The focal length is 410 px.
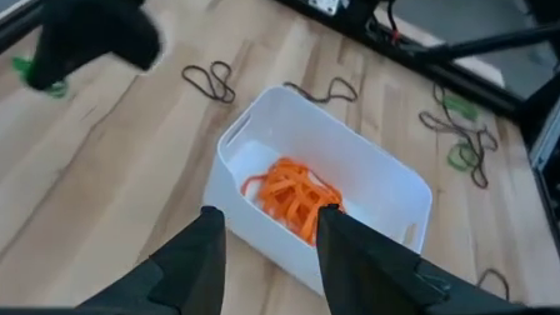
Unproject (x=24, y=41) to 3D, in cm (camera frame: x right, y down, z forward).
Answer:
(-28.1, -12.8, 41.4)

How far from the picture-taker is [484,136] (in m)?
0.703

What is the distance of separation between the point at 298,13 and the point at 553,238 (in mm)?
512

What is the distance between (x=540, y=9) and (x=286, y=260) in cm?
463.0

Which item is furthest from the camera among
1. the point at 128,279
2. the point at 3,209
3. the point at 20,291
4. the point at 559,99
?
the point at 559,99

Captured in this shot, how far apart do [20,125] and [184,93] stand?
0.181 m

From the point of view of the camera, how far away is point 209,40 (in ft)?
1.821

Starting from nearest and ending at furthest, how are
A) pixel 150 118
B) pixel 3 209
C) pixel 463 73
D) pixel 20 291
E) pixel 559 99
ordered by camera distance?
pixel 20 291, pixel 3 209, pixel 150 118, pixel 559 99, pixel 463 73

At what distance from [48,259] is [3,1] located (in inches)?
70.01

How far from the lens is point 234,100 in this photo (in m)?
0.502

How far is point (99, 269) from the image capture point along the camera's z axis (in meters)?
0.311

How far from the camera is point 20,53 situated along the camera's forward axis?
40.2cm

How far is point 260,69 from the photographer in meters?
0.564

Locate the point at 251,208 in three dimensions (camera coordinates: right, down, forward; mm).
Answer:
(-25, 43, 344)

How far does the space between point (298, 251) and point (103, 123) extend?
0.231m

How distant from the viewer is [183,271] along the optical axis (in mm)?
68

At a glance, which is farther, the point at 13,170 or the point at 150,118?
the point at 150,118

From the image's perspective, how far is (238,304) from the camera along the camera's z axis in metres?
0.345

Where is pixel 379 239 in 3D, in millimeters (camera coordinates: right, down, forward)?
(20, 17, 87)

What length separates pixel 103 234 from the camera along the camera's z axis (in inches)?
12.96

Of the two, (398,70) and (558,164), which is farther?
(558,164)

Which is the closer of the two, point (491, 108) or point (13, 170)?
point (13, 170)

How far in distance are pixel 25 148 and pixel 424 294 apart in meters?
0.377
